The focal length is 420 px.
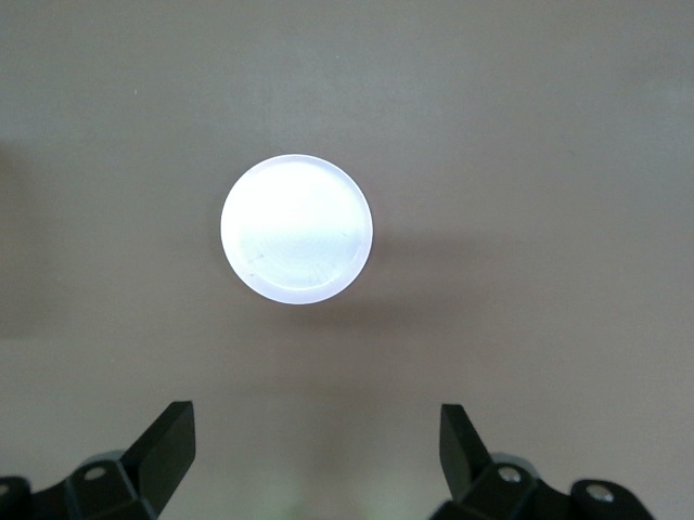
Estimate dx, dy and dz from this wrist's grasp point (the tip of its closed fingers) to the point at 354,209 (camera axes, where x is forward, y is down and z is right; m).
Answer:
(0.351, -0.124, 0.016)

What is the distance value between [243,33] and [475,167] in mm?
315

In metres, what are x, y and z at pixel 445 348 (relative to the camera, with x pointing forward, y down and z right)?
(0.567, 0.117, 0.129)

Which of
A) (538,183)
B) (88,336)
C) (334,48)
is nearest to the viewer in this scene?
(334,48)

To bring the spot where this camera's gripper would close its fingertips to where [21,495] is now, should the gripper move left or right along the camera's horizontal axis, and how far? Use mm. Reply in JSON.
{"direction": "left", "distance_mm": 67}

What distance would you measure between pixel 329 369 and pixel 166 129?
0.369 meters

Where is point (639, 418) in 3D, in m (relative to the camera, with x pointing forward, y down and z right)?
(0.593, 0.224, 0.413)

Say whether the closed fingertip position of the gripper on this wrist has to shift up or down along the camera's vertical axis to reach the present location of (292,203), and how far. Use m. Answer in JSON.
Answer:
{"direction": "up", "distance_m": 0.132}

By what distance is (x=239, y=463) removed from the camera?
0.605 m

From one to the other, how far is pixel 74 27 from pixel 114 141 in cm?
12.9

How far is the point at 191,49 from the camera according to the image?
482mm

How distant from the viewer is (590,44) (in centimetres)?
48.5

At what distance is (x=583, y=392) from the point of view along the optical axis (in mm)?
583

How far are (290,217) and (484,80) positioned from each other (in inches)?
11.15

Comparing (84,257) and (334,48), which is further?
(84,257)

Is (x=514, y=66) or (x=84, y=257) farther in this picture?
(x=84, y=257)

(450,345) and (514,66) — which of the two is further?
(450,345)

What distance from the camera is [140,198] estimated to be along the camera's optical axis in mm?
520

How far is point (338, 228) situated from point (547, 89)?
0.299 metres

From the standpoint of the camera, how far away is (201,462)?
604 millimetres

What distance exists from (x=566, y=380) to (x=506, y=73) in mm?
415

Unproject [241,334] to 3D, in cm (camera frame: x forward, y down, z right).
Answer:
(56.1, 9.7, -14.5)

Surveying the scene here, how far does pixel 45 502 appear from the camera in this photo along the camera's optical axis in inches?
4.00

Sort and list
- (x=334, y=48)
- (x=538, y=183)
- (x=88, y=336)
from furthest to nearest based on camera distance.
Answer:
(x=88, y=336) → (x=538, y=183) → (x=334, y=48)

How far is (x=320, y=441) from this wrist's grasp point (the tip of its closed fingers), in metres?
0.477

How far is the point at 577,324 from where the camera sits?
562 millimetres

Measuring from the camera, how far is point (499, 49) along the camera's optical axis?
1.592 ft
